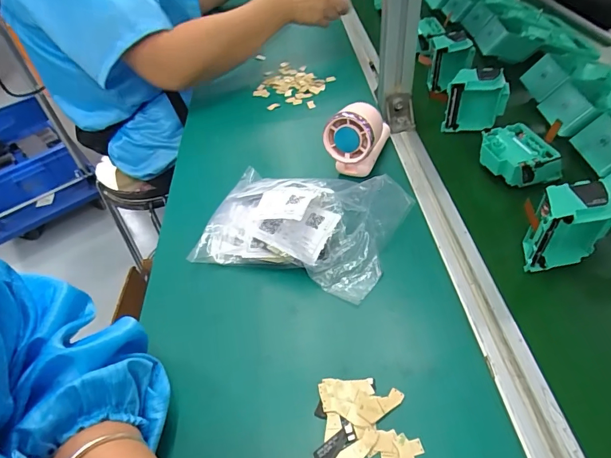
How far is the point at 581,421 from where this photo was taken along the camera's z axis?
36.4 cm

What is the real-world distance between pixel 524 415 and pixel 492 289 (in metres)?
0.115

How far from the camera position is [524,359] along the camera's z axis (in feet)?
1.081

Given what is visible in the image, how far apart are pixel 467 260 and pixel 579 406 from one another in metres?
0.159

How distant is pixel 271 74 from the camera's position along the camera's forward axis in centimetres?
74.0

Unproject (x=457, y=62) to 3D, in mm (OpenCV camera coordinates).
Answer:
(235, -257, 633)

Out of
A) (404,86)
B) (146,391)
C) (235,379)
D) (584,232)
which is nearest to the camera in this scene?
(146,391)

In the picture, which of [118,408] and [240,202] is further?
[240,202]

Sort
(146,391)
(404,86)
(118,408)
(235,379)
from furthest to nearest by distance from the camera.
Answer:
(404,86)
(235,379)
(146,391)
(118,408)

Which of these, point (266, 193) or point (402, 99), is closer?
point (266, 193)

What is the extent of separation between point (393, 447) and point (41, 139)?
1.690 metres

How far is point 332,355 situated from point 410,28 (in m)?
0.441

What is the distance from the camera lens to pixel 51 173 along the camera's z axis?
1.447 meters

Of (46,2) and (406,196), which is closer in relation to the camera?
(406,196)

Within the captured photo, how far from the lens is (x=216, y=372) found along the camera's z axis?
34.8 cm

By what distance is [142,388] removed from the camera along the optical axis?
11.83 inches

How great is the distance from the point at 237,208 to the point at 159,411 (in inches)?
8.41

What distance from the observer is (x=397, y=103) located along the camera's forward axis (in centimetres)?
57.9

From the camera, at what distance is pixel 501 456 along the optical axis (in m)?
0.280

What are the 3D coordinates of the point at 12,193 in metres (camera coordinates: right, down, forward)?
(-1.016, -0.122, 1.424)

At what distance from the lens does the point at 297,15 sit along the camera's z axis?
2.372ft

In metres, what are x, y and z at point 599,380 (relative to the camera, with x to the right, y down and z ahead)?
(0.263, 0.136, 0.366)

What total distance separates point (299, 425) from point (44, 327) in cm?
19.4
